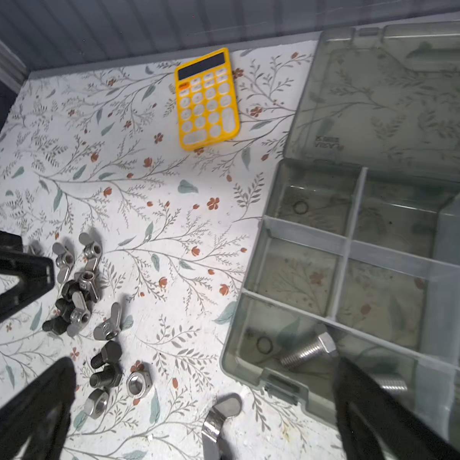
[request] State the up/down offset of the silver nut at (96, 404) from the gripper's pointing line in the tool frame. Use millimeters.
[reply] 196 mm down
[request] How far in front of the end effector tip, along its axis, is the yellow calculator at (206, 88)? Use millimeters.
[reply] ~351 mm
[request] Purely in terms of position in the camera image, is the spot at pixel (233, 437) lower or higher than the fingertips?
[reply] Lower
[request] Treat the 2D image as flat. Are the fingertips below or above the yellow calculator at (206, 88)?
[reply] Below
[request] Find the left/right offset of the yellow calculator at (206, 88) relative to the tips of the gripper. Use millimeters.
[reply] 7 mm to the right
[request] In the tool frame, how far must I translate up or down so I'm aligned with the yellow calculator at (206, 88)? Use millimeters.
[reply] 83 mm up
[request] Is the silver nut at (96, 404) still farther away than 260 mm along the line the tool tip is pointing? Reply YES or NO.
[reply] NO
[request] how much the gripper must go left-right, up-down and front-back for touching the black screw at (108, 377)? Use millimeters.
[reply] 103 mm to the left, then 183 mm down, then 123 mm forward
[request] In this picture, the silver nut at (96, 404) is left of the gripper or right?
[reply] Left
